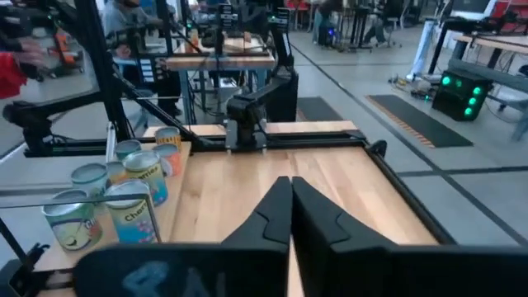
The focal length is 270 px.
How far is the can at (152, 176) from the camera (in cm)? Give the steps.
Real size ≈ 10.8 cm
Opposite edges: (132, 153), (167, 193)
Size in pixels = √((167 - 132)² + (193 - 153)²) = 53 px
Distance from the camera = focal length · real size / size in pixels = 270 · 10.8 / 53 = 55.0 cm
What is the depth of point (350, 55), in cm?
598.5
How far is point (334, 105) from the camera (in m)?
3.555
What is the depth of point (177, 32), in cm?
205.9
